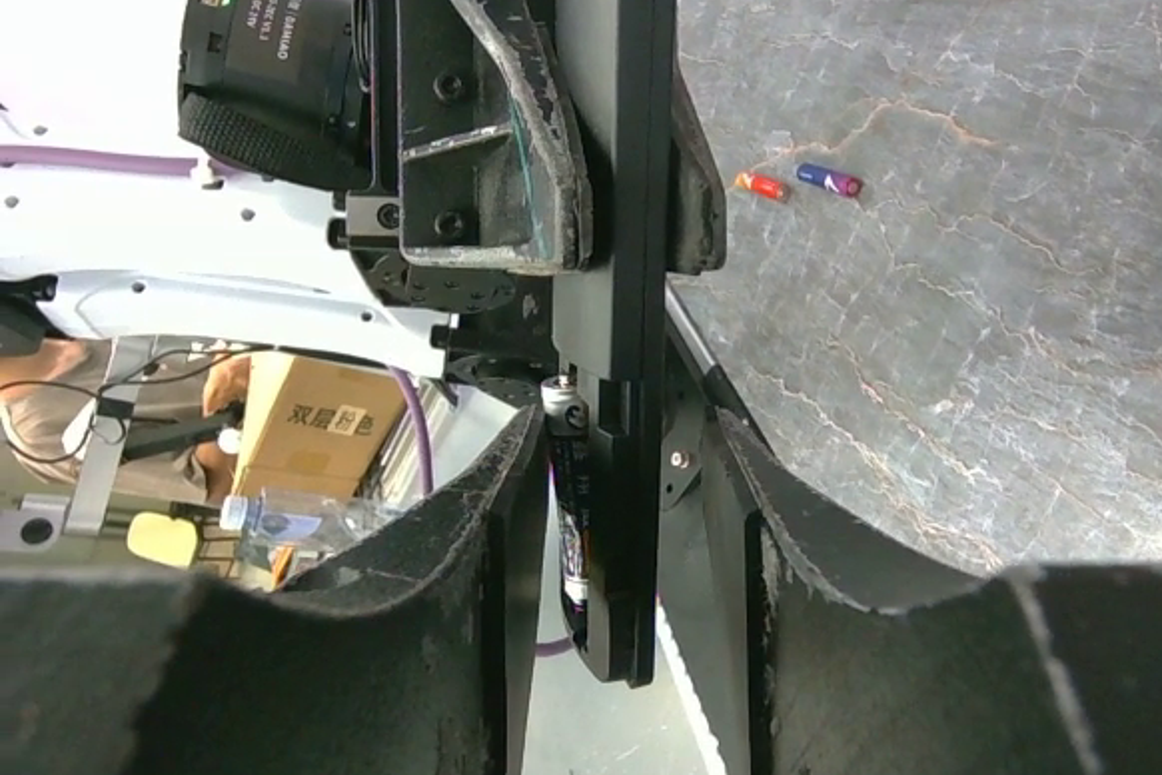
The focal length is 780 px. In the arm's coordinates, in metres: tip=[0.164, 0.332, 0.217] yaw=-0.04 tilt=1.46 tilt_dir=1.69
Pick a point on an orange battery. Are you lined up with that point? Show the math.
Orange battery: at (769, 186)
Spot straight below the gripper: (623, 422)
Offset right in the image ≈ -0.136 m (measured in the arm's xy plane; from this camera angle, the point appears right of the landing spot)
Offset up in the image ≈ 0.235 m
Image right, in the arm's axes = (cos(yaw), sin(yaw)) = (cos(-0.04), sin(-0.04)) = (0.999, -0.040)
Image up, in the arm's axes = (-sin(yaw), cos(yaw)) = (0.040, 0.999)
Move = offset right * image right + offset up * image up = -0.136 * (0.999, -0.040) + 0.235 * (0.040, 0.999) = (-0.126, 0.240) m
Goal = tip + move = (0.164, 0.332) + (-0.126, 0.240) = (0.038, 0.572) m
Distance to move = sqrt((-0.126)^2 + 0.240^2) = 0.271 m
Lined up (within 0.02 m)? 0.271 >= 0.02, so no
